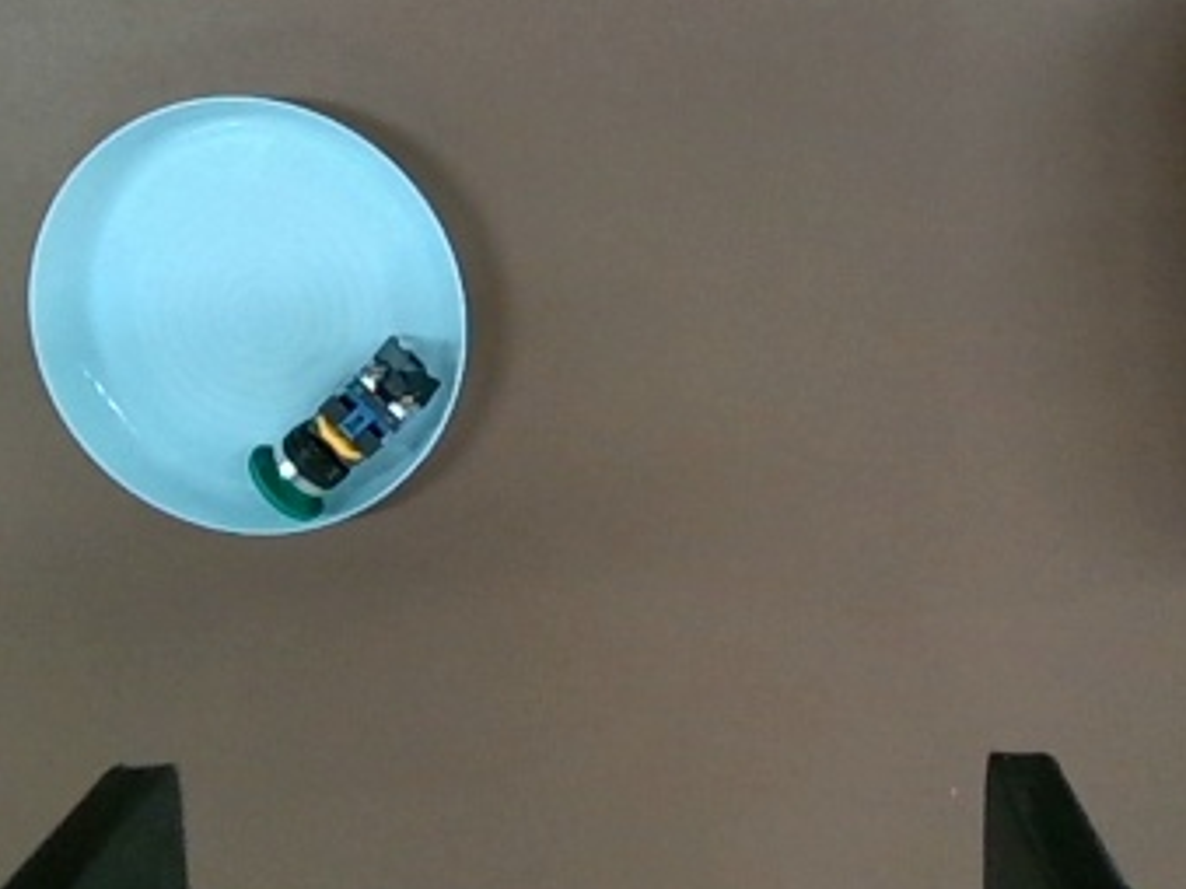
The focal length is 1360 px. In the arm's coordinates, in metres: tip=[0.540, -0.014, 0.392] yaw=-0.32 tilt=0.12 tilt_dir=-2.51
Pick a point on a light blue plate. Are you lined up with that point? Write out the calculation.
Light blue plate: at (229, 257)
Going straight down, the gripper lands at: (723, 237)
Offset right in the picture ≈ -0.208 m
Offset up in the picture ≈ -0.005 m
Picture right, in the arm's axes = (cos(yaw), sin(yaw)) = (cos(-0.32), sin(-0.32)) = (0.949, -0.315)
Picture up, in the arm's axes = (-sin(yaw), cos(yaw)) = (0.315, 0.949)
Move = offset right × picture right + offset up × picture up = -0.208 × (0.949, -0.315) + (-0.005) × (0.315, 0.949) = (-0.199, 0.061) m
New position = tip + move = (0.540, -0.014) + (-0.199, 0.061) = (0.341, 0.047) m
Length of the move = √((-0.199)² + 0.061²) = 0.208 m
Lined up (within 0.02 m)? 0.208 ≥ 0.02, so no
